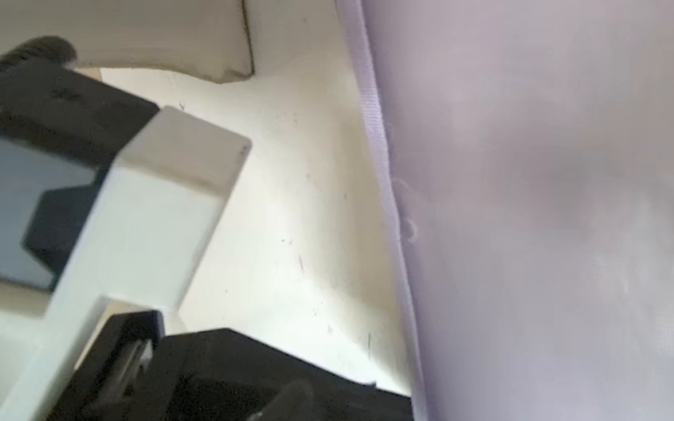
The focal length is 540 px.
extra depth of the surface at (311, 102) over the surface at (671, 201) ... 12.9 centimetres
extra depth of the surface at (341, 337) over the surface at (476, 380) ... 8.7 centimetres
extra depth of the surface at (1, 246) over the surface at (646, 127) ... 4.9 centimetres
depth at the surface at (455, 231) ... 15.0 centimetres
